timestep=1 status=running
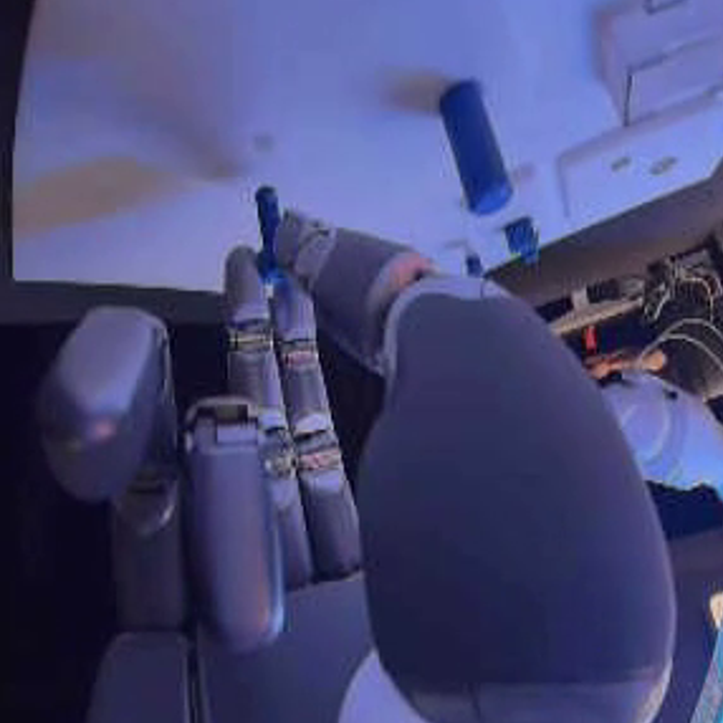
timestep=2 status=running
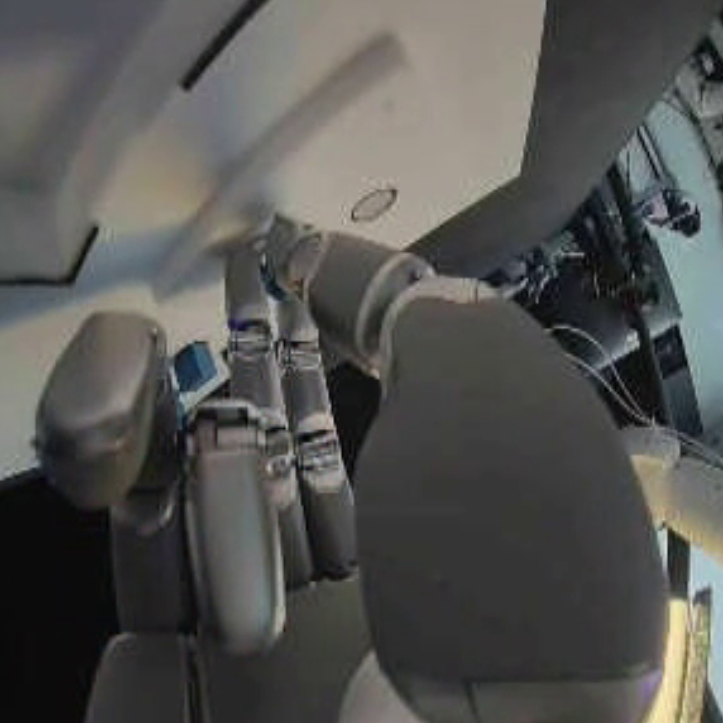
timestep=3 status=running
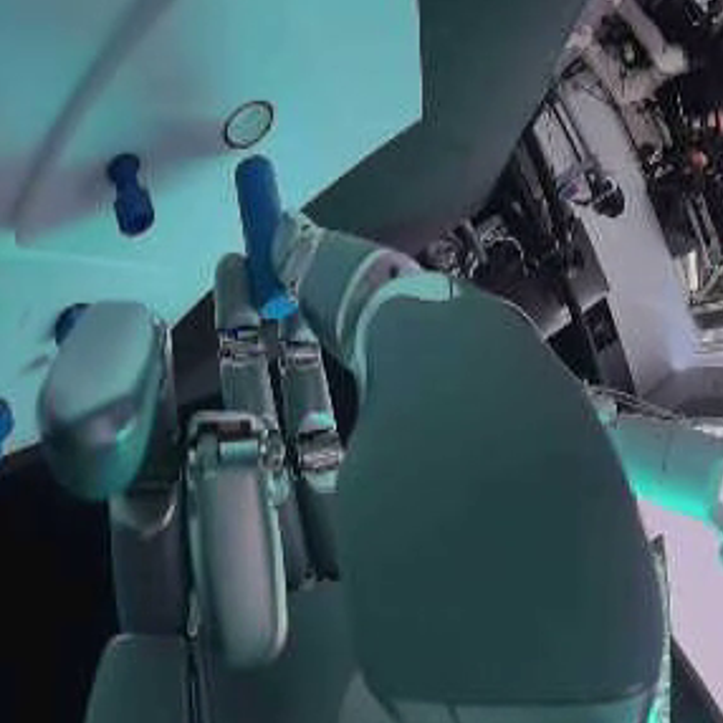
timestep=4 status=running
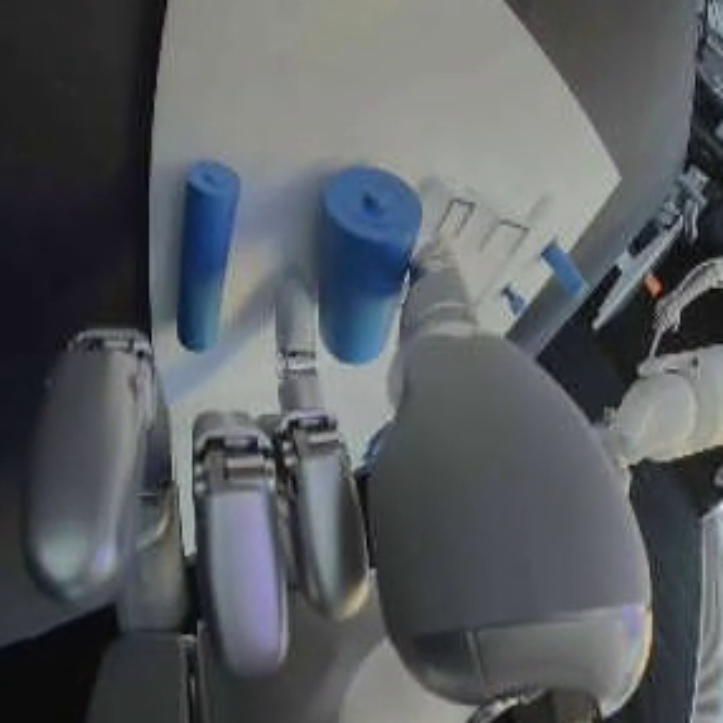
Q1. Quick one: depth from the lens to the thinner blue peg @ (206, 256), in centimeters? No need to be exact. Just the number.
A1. 8

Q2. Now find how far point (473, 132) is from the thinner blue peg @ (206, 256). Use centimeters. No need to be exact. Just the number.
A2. 12

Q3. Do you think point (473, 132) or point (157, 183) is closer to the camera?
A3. point (157, 183)

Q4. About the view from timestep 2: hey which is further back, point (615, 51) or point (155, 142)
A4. point (615, 51)

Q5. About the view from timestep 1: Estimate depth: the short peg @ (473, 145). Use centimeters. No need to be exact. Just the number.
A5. 10

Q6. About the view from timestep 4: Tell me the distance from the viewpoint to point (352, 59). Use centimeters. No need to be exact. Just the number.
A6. 9

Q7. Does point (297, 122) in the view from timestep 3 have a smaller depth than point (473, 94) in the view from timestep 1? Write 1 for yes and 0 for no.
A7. 0

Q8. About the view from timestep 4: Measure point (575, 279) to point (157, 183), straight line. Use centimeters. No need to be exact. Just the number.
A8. 28

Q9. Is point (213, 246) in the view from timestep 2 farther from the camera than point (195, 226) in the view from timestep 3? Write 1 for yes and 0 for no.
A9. 0

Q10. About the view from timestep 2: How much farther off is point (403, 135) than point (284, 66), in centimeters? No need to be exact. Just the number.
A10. 4

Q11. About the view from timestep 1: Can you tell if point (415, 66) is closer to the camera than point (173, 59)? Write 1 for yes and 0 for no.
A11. 0

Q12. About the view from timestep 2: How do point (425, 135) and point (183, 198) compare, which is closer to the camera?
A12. point (183, 198)

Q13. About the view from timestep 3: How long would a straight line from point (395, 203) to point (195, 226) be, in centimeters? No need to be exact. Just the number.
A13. 22

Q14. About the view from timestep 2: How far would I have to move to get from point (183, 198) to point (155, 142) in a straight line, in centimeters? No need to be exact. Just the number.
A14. 2

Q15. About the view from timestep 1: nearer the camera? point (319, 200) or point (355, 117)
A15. point (355, 117)

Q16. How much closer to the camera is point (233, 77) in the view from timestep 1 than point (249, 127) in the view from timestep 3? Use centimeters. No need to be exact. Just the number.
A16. 4

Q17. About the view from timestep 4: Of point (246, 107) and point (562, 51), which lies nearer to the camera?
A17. point (246, 107)

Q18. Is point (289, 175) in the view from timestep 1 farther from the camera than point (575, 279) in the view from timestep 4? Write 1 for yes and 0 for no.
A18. 0

